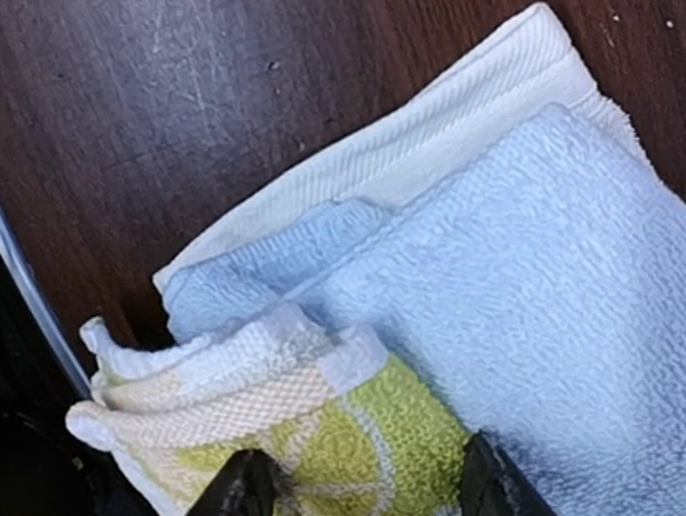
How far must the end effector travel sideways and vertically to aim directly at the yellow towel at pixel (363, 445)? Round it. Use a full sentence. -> For a straight-on approach to the yellow towel, shift the end effector 0 centimetres to the left and 1 centimetre up.
